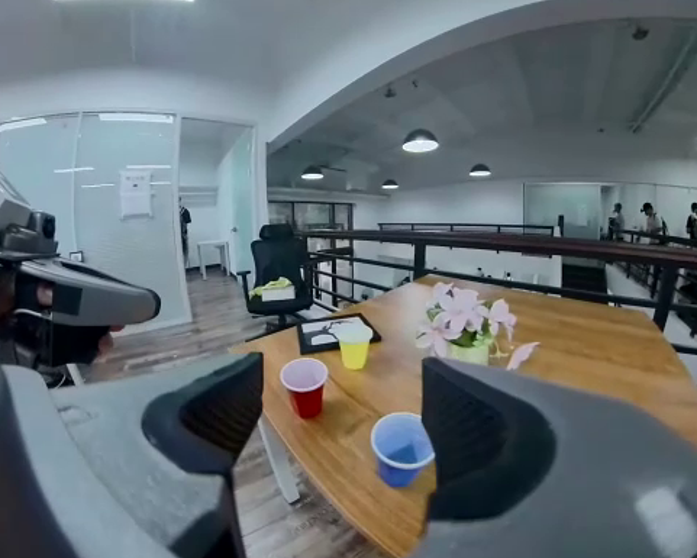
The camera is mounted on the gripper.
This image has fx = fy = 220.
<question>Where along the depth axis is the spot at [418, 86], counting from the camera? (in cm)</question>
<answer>roughly 300.3 cm</answer>
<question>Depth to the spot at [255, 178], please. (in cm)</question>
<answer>roughly 244.2 cm</answer>
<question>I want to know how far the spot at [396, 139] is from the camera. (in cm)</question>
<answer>roughly 523.5 cm</answer>
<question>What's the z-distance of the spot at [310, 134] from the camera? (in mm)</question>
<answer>roughly 4681 mm</answer>
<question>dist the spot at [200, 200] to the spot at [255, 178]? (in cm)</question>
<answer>roughly 282.8 cm</answer>
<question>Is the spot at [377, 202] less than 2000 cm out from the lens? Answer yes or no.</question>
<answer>yes</answer>
